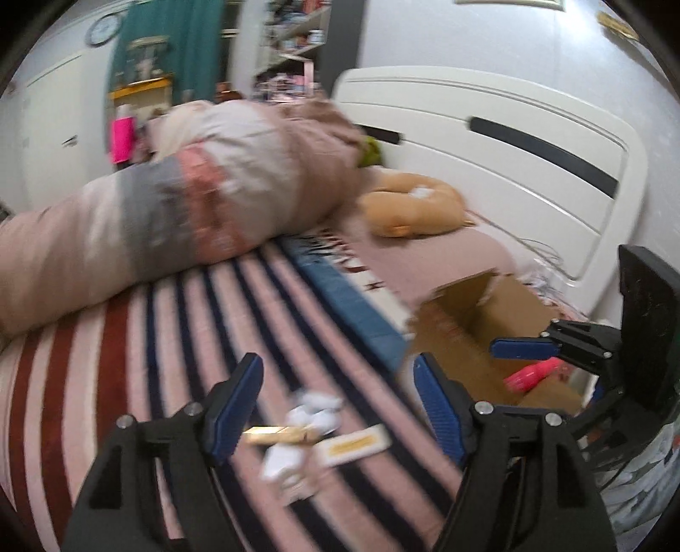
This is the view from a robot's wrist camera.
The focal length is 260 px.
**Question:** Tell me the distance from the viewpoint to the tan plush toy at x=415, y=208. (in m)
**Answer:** 0.552 m, roughly.

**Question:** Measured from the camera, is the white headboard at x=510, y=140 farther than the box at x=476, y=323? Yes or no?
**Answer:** yes

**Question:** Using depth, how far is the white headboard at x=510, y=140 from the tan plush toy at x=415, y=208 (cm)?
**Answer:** Straight line: 43.6 cm.

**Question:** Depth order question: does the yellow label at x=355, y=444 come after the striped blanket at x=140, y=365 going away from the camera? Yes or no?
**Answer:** no

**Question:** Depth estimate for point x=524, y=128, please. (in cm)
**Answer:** Roughly 51.5 cm from the viewpoint.

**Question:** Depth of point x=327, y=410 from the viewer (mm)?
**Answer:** Roughly 313 mm from the viewpoint.

